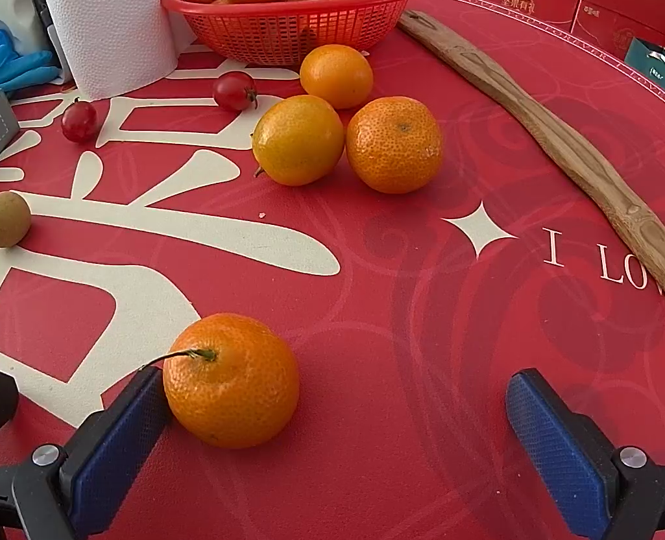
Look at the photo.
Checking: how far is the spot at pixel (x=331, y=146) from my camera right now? 14.2 cm.
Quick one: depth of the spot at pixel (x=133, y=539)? I'd estimate 8.7 cm.
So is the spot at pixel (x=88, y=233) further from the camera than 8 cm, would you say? yes
